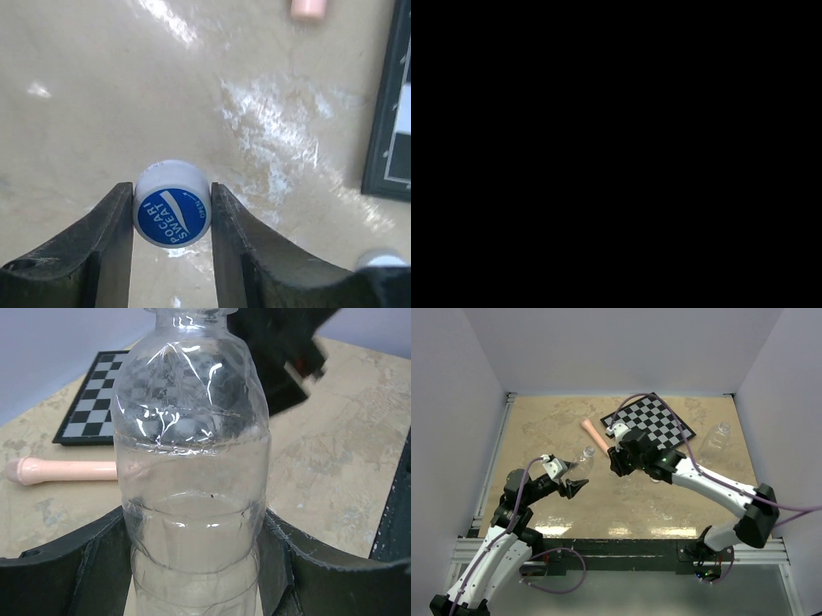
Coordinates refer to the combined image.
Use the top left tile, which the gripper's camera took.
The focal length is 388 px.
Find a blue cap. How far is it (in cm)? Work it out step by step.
Pixel: (171, 216)
Opposite edges: (172, 159), (172, 248)
Span in the image = 248 - 159 = 89 px
Physical span ≈ 3.2 cm
Depth = focal length × physical span / span in the image = 388 × 3.2 / 89 = 14.0 cm
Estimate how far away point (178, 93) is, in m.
0.323
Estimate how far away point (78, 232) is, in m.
0.095
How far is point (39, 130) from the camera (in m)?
0.338
